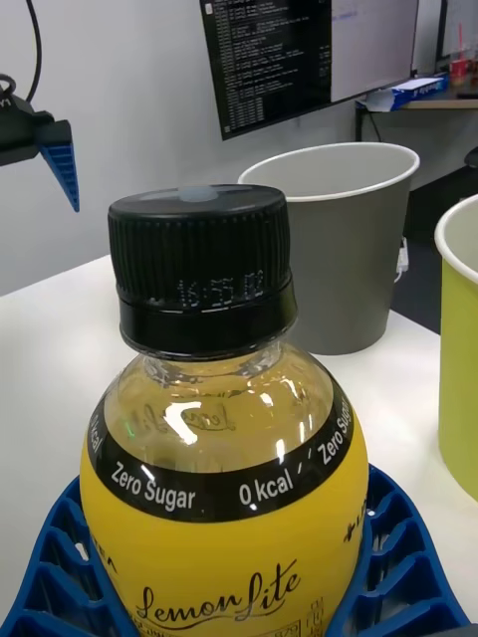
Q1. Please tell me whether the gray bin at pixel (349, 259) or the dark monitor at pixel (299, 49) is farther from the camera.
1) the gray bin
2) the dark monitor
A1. 2)

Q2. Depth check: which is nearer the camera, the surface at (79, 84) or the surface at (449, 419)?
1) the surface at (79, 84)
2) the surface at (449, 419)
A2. 2)

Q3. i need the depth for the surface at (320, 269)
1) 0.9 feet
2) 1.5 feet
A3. 2)

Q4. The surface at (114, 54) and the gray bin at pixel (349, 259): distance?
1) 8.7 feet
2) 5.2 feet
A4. 2)

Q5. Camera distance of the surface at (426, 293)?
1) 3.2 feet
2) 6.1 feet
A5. 2)

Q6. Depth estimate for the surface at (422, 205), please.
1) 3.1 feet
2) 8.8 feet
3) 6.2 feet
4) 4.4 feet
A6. 2)

